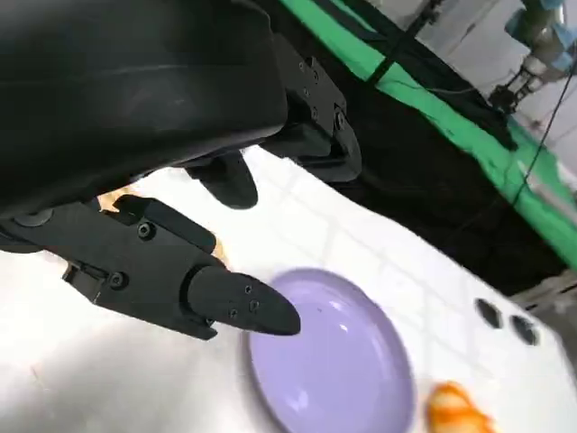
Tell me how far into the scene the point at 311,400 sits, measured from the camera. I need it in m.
Somewhere near 0.33 metres.
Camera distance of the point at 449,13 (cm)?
The point at 449,13 sits about 154 centimetres away.
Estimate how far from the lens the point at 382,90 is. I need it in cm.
It's 80 centimetres away.
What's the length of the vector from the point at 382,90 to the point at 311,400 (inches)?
Just about 27 inches.
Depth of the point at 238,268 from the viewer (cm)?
Its depth is about 39 centimetres.
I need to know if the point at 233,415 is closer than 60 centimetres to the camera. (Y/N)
Y
